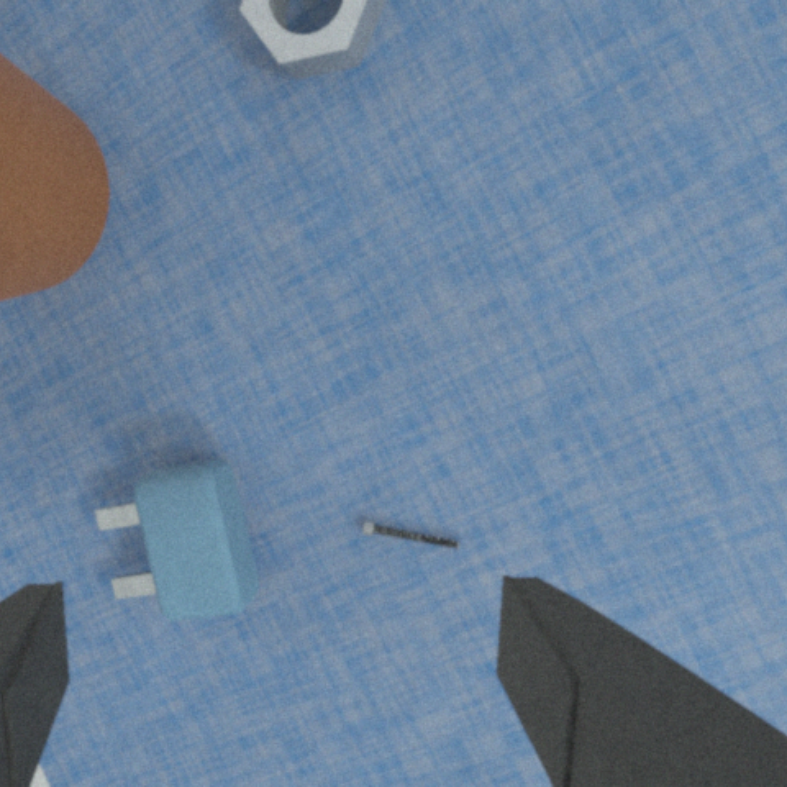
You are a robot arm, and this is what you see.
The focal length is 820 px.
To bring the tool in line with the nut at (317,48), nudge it right.
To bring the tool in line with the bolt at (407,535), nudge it right.
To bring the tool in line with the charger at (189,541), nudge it left.
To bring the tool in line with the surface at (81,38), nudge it left.
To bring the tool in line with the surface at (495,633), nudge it right.
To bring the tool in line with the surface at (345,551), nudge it right.
